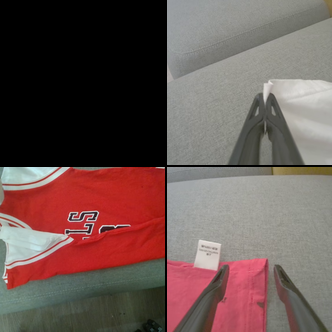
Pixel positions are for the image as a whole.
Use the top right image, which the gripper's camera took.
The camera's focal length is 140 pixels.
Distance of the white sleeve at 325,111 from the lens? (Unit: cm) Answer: around 14.0 cm
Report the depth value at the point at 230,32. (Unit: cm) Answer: around 40.4 cm
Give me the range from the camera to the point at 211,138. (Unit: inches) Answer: around 6.7 in
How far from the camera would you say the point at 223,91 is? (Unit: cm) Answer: around 21.7 cm
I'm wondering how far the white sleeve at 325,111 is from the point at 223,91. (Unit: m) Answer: around 0.141 m
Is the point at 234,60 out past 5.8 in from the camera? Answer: yes
